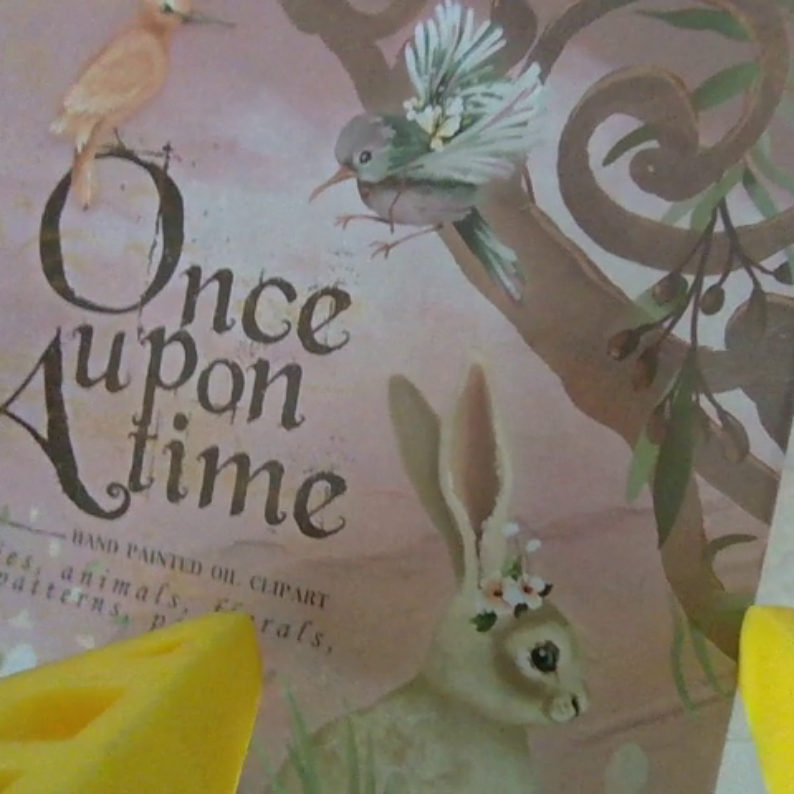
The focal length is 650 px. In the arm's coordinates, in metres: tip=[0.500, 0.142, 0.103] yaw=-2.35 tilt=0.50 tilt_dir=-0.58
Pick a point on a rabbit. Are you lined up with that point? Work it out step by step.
Rabbit: at (500, 674)
Going straight down, the gripper lands at: (498, 628)
Offset right in the picture ≈ 0.000 m
Offset up in the picture ≈ -0.007 m
Picture right, in the arm's axes = (cos(yaw), sin(yaw)) = (cos(-2.35), sin(-2.35)) = (-0.703, -0.711)
Picture up, in the arm's axes = (-sin(yaw), cos(yaw)) = (0.711, -0.703)
Move = offset right * picture right + offset up * picture up = 0.000 * (-0.703, -0.711) + (-0.007) * (0.711, -0.703) = (-0.005, 0.005) m
Goal = tip + move = (0.500, 0.142) + (-0.005, 0.005) = (0.495, 0.147) m
Distance to move = sqrt((-0.005)^2 + 0.005^2) = 0.007 m
Lined up (within 0.02 m)? 0.007 < 0.02, so yes
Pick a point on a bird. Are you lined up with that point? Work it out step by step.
Bird: at (422, 164)
Going straight down, the gripper lands at: (498, 628)
Offset right in the picture ≈ -0.011 m
Offset up in the picture ≈ 0.072 m
Picture right, in the arm's axes = (cos(yaw), sin(yaw)) = (cos(-2.35), sin(-2.35)) = (-0.703, -0.711)
Picture up, in the arm's axes = (-sin(yaw), cos(yaw)) = (0.711, -0.703)
Move = offset right * picture right + offset up * picture up = -0.011 * (-0.703, -0.711) + 0.072 * (0.711, -0.703) = (0.059, -0.043) m
Goal = tip + move = (0.500, 0.142) + (0.059, -0.043) = (0.559, 0.099) m
Distance to move = sqrt(0.059^2 + (-0.043)^2) = 0.073 m
Lined up (within 0.02 m)? 0.073 >= 0.02, so no
